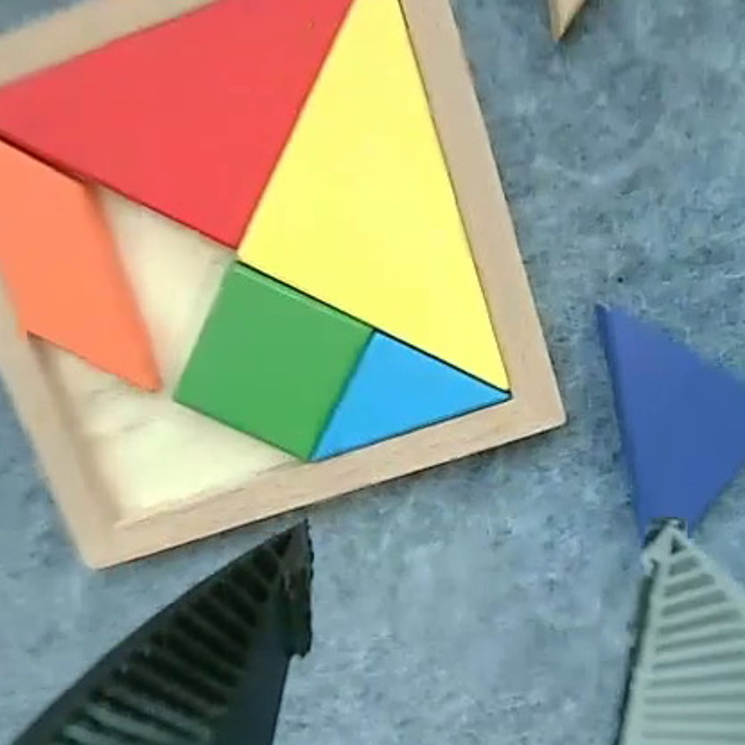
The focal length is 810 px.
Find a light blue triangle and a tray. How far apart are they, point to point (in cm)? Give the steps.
Light blue triangle: at (406, 397), depth ≈ 18.6 cm
Tray: at (83, 487), depth ≈ 19.7 cm
Gap across the image ≈ 8.0 cm
Depth gap = 19.7 − 18.6 = 1.1 cm
Total distance = √(gap across the image² + depth gap²) = √(8.0² + 1.1²) = 8.1 cm
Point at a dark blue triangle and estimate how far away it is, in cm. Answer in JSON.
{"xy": [675, 422], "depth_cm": 18.3}
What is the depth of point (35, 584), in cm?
21.2
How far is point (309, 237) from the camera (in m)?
0.177
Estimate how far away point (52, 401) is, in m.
0.191
